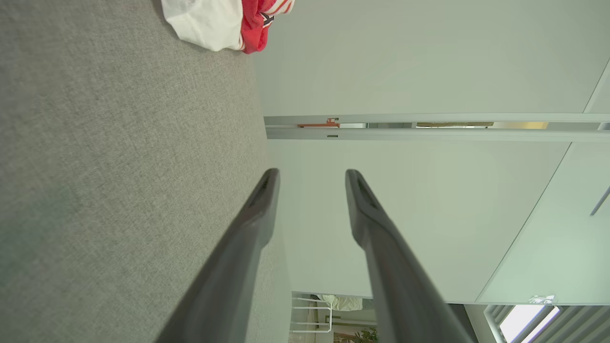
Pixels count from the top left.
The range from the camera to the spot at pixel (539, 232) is 0.888 m.
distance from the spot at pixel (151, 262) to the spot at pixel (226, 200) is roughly 0.110 m
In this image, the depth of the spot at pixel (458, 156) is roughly 0.753 m.
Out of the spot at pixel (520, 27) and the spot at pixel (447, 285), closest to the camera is the spot at pixel (520, 27).
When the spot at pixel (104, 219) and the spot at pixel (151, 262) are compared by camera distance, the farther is the spot at pixel (151, 262).
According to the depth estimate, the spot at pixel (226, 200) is 0.268 m from the camera.
